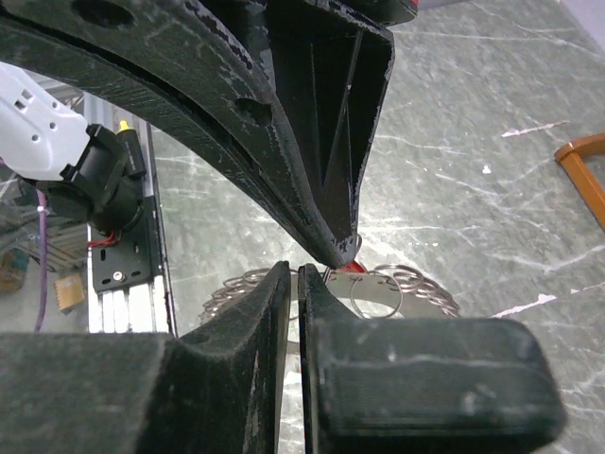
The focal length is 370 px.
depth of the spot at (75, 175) About 33.7cm from the camera.
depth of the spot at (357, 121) About 13.1cm from the camera.
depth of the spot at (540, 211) About 47.4cm from the camera.
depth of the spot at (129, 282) About 44.0cm from the camera.
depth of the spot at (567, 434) About 37.2cm from the camera.
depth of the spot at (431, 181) About 49.6cm from the camera.
